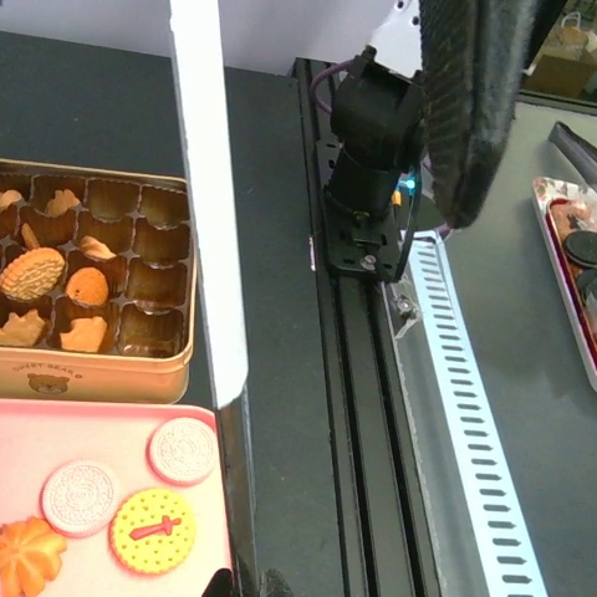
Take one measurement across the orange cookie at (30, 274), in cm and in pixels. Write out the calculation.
Actual size ≈ 4.3 cm
Edges: (9, 296), (56, 250)
Size in the image = √((56 - 9)² + (296 - 250)²) = 66 px
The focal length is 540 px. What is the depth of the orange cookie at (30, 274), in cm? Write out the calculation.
Depth = focal length · actual size / size in the image = 540 · 4.3 / 66 = 35.2 cm
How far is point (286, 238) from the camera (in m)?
0.50
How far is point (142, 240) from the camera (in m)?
0.42
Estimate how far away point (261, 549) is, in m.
0.32
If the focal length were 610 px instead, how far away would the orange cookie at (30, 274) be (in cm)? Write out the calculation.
Depth = focal length · actual size / size in the image = 610 · 4.3 / 66 = 39.7 cm
